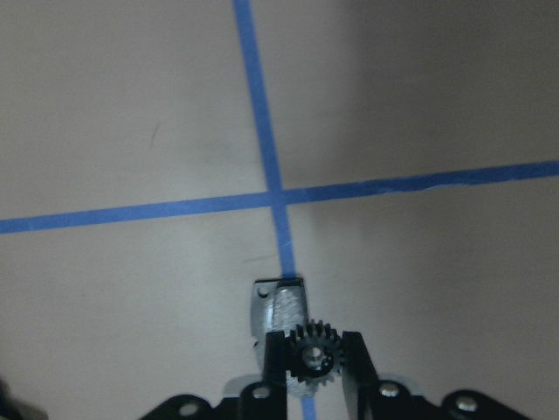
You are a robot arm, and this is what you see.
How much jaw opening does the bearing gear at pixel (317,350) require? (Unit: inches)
0.7 in
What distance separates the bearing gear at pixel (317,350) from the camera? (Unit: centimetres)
14.4 cm
